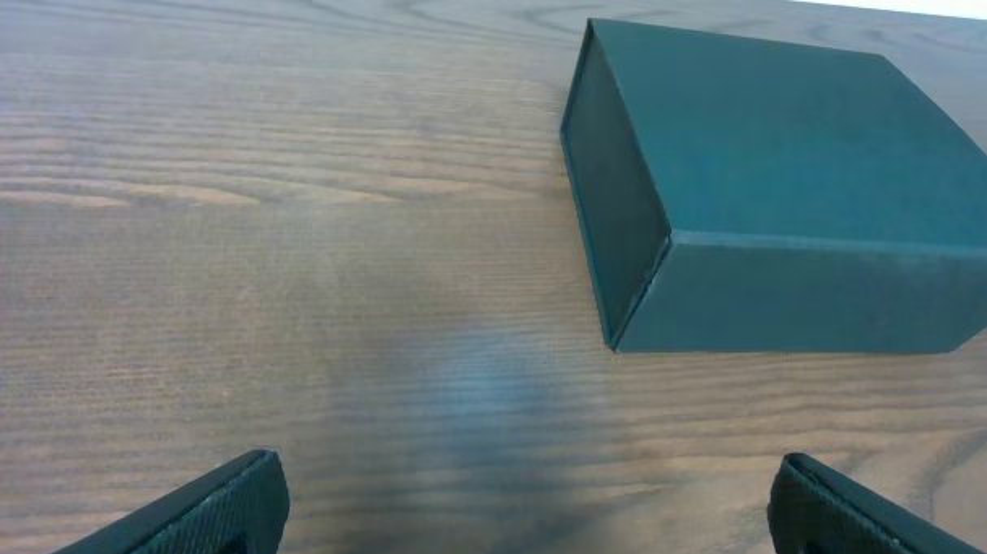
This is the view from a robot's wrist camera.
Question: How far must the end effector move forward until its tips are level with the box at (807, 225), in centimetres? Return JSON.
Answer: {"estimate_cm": 13.5}

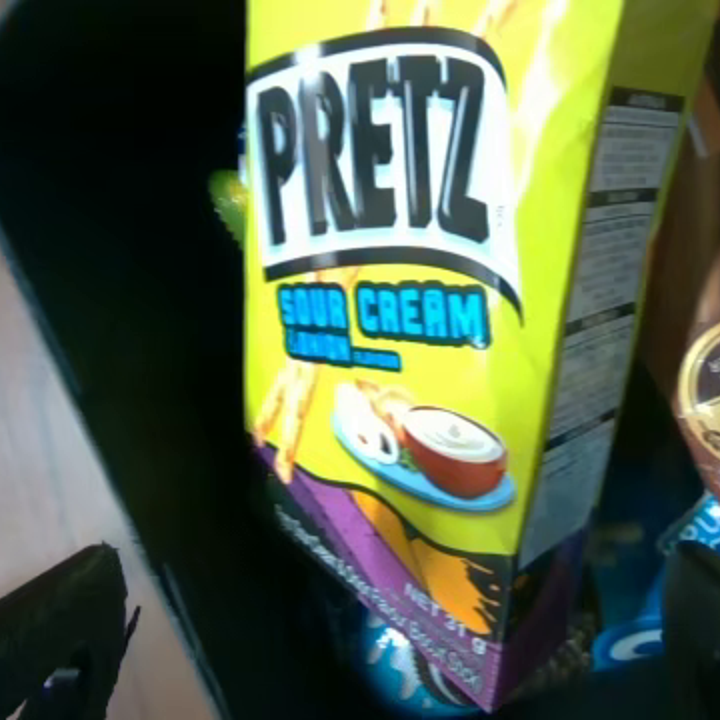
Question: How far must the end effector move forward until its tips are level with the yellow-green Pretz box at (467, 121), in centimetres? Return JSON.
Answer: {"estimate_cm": 1.8}

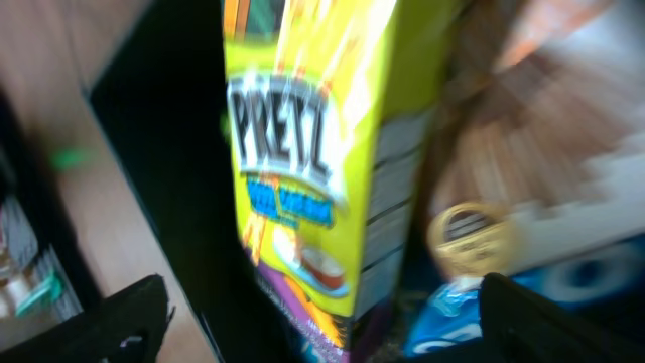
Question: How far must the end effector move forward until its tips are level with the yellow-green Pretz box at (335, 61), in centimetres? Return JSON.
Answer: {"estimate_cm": 1.5}

